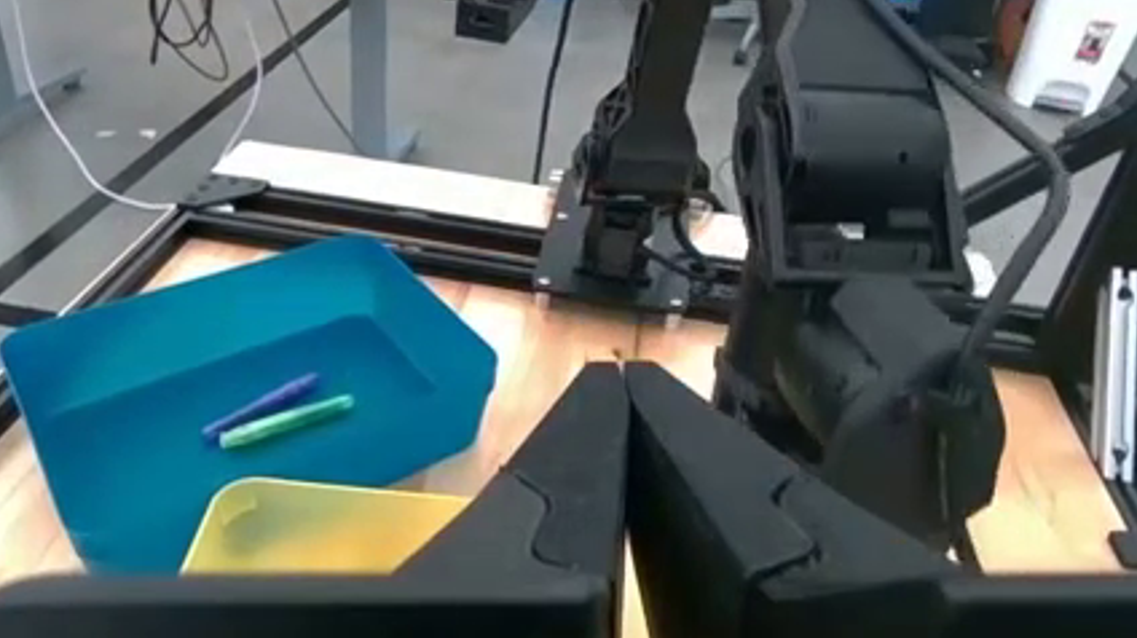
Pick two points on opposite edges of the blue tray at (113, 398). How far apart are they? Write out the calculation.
Real span ≈ 26.9 cm
Opposite edges: (43, 470), (458, 315)
Apparent span = √((458 − 43)² + (470 − 315)²) = 443 px
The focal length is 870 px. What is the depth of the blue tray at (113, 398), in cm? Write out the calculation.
Depth = focal length × real span ÷ apparent span = 870 × 26.9 ÷ 443 = 52.8 cm
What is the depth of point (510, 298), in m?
0.717
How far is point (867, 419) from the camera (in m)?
0.280
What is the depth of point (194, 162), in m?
2.689
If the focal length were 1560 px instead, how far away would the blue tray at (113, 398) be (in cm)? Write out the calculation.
Depth = focal length × real span ÷ apparent span = 1560 × 26.9 ÷ 443 = 94.7 cm
